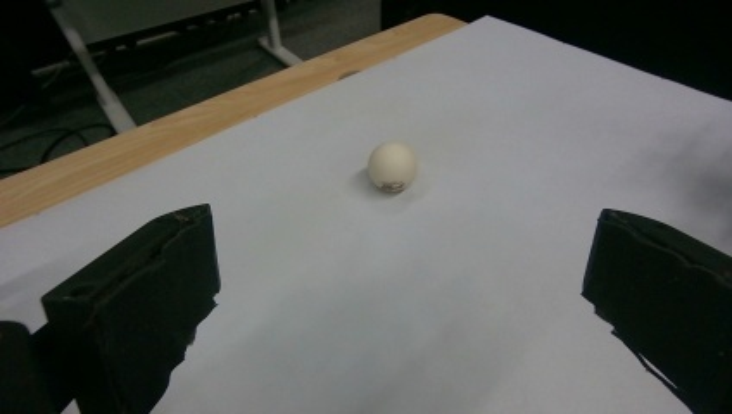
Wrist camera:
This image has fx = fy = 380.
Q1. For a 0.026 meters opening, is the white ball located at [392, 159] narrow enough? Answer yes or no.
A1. no

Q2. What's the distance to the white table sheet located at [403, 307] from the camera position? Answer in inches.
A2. 9.6 inches

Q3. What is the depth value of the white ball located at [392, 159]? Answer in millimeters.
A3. 292 millimeters

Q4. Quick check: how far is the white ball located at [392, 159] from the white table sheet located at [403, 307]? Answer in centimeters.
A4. 11.3 centimeters

